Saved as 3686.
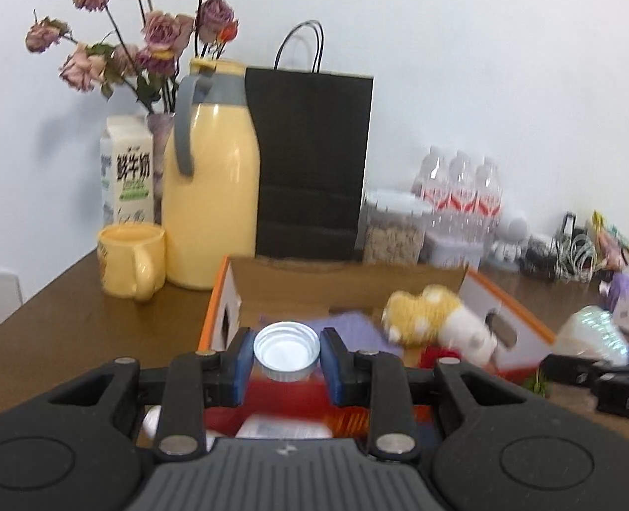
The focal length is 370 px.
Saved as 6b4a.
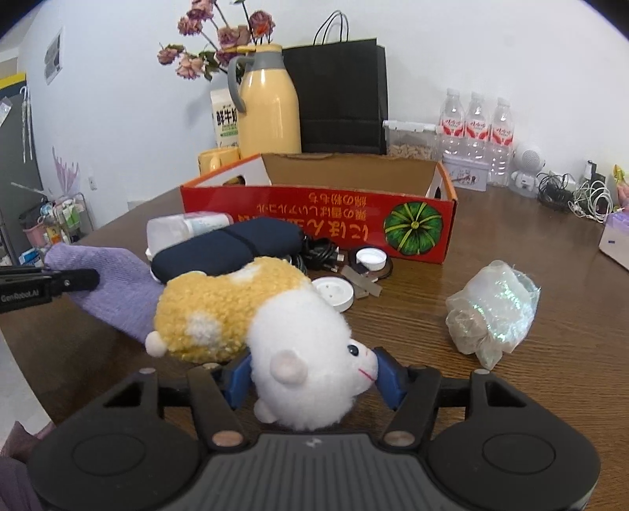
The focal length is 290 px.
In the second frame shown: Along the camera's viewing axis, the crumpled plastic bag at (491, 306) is 0.153 metres out.
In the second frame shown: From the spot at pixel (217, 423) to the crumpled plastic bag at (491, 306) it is 0.160 metres.
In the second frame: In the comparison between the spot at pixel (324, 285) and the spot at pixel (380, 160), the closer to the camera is the spot at pixel (324, 285).
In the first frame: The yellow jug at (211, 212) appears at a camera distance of 0.471 metres.
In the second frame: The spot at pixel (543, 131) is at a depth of 0.486 metres.
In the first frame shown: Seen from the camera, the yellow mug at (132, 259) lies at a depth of 0.423 metres.
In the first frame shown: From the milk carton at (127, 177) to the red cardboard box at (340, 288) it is 0.368 metres.
